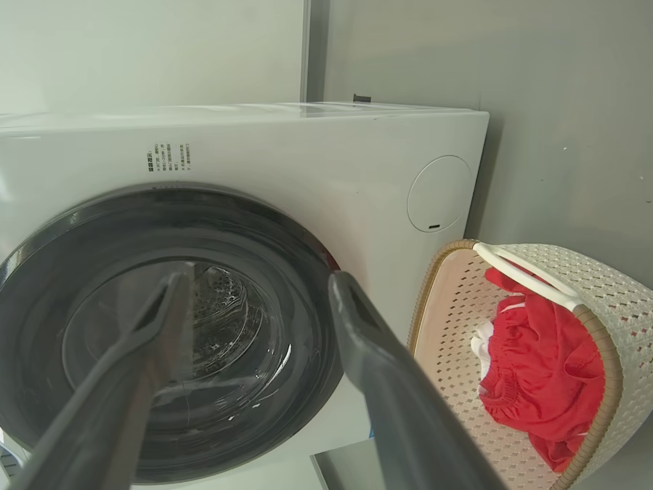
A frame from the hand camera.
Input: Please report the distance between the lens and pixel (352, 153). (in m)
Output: Roughly 0.467 metres from the viewpoint.
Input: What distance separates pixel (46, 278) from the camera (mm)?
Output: Roughly 350 millimetres from the viewpoint.
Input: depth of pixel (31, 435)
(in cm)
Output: Roughly 39.5 centimetres.
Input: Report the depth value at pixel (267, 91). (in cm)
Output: That's 103.3 centimetres.
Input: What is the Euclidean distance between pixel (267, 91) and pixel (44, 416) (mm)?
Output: They're about 928 millimetres apart.
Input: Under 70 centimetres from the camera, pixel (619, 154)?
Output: yes
